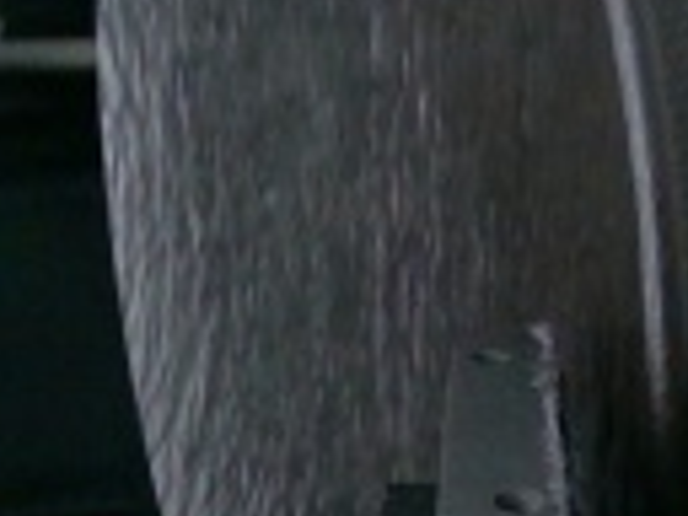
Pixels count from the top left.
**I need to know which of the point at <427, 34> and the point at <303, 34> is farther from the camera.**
point at <303, 34>

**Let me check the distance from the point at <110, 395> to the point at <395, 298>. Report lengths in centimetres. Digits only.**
120.0

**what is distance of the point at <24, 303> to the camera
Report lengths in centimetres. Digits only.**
125.8

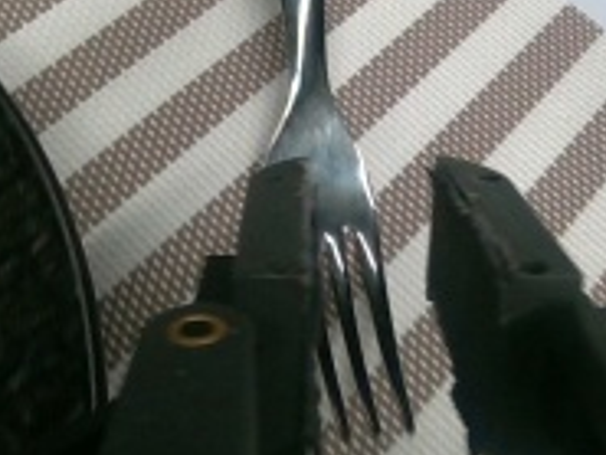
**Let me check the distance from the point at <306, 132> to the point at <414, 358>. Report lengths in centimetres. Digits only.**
5.1

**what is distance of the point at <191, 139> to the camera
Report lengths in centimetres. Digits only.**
14.7

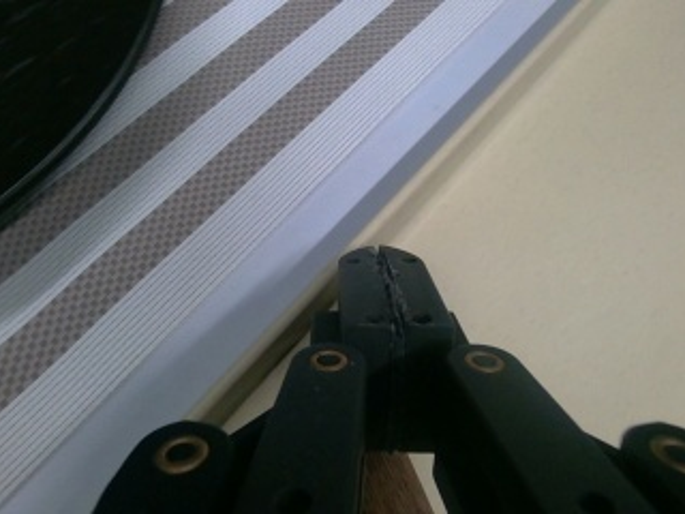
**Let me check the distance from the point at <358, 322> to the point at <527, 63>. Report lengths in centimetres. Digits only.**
10.2

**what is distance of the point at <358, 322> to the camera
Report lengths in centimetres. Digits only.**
7.7

